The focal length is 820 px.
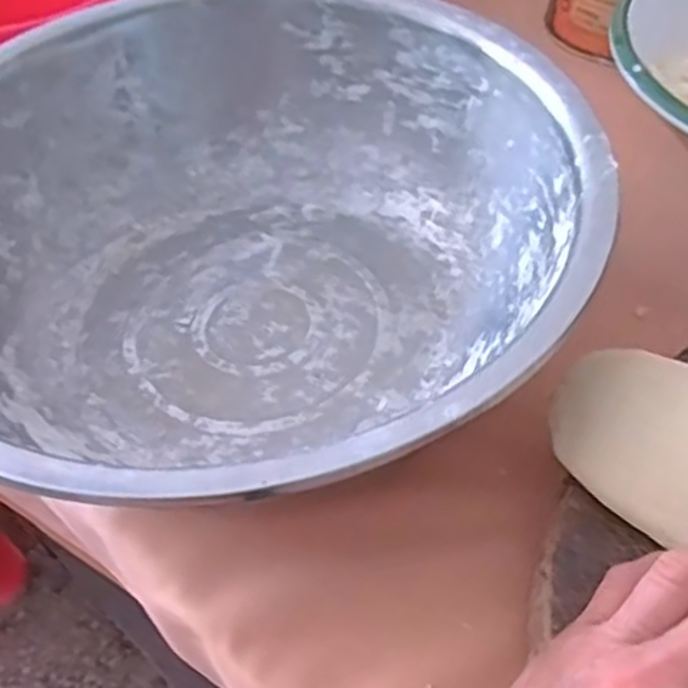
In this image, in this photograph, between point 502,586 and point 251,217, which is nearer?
point 502,586

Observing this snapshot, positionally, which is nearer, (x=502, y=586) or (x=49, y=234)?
(x=502, y=586)

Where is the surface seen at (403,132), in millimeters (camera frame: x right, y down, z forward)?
(36, -124, 509)

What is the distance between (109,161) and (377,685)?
349 millimetres

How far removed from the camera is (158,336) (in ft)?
1.525

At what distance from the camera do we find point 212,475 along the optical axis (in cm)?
27.6

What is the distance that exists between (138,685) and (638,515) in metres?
0.895

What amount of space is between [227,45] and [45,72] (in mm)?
103

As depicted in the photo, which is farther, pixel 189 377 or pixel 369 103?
pixel 369 103

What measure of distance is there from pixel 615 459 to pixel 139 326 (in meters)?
0.274

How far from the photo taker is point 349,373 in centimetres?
43.8

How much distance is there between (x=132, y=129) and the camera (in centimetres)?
51.9

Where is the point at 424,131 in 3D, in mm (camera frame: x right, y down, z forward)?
(48, -123, 501)

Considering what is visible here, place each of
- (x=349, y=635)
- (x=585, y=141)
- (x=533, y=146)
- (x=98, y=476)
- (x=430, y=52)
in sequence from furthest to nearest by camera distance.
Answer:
1. (x=430, y=52)
2. (x=533, y=146)
3. (x=585, y=141)
4. (x=349, y=635)
5. (x=98, y=476)

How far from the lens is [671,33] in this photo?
1.553 feet

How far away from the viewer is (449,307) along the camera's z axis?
1.515 feet

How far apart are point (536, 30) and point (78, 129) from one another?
0.359 m

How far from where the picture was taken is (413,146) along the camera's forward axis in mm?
509

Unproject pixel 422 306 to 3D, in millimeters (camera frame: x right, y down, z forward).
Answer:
(44, -20, 467)

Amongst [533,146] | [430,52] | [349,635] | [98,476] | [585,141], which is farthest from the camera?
[430,52]

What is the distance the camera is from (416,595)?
347 mm

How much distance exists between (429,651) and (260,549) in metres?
0.087

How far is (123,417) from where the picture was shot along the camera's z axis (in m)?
0.426
